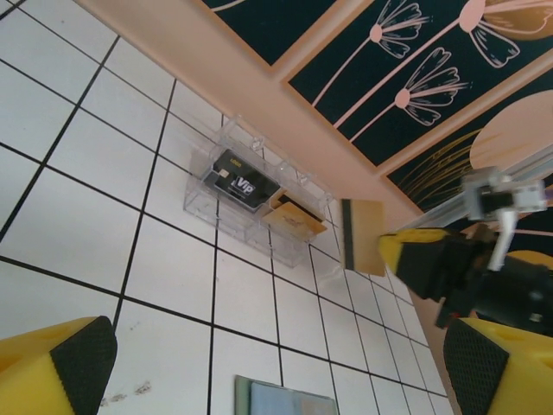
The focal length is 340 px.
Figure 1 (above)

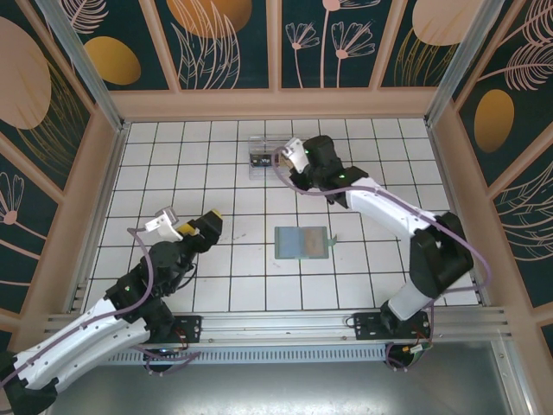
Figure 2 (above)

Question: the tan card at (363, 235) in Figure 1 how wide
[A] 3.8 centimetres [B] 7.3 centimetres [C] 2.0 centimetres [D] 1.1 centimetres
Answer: A

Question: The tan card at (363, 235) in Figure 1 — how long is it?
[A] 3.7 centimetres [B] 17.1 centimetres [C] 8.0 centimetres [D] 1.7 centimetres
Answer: C

